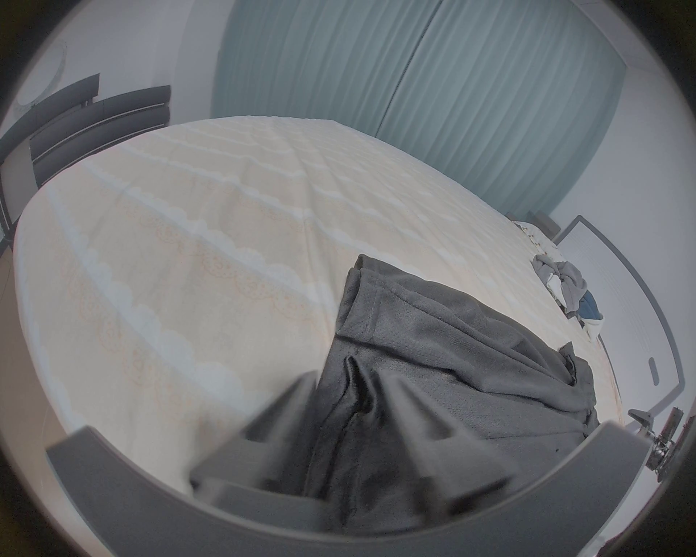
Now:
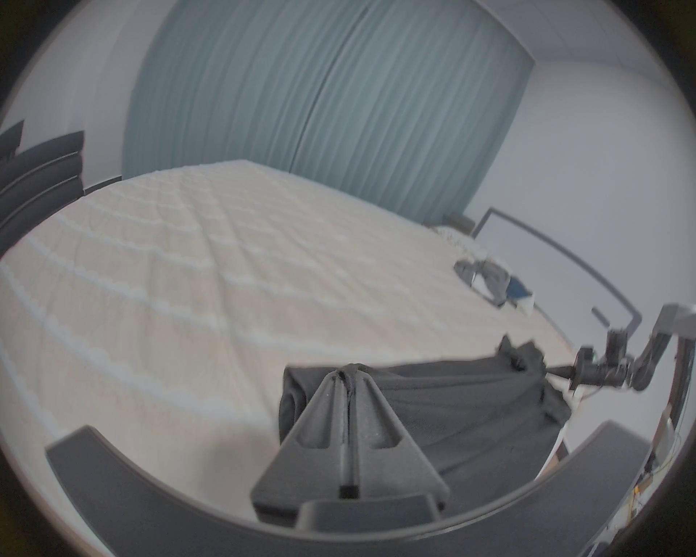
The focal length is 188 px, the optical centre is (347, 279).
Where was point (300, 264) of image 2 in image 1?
[385, 199]
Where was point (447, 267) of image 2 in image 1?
[526, 259]
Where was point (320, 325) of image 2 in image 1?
[399, 247]
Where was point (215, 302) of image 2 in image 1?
[302, 201]
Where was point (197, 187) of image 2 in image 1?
[288, 129]
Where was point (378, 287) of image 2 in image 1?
[458, 242]
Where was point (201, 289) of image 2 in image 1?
[290, 189]
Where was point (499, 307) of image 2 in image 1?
[568, 317]
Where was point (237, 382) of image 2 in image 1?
[309, 260]
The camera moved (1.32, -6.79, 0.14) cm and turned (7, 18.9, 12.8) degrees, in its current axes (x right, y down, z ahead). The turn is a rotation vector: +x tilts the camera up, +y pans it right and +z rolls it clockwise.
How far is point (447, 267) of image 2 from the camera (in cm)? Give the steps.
Match in image 1: (526, 259)
Lens distortion: too large to triangulate
Depth by eye ≈ 67.1 cm
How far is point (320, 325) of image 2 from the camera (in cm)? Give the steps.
Match in image 1: (399, 247)
Lens distortion: small
With the camera's turn undone = (399, 247) rotated by (-7, -18.9, -12.8) degrees = (330, 267)
Shift in y = 267 - 325 = -58 px
Pixels from centre = 267 - 279 = -12 px
Depth = (focal length × move down - pixels from centre × move ahead) / shift = (188 × (-6.79) - (-12) × 0.14) / (-58) = (-1276.52 - (-1.68)) / (-58) = -1274.84 / (-58) = 22.0 cm
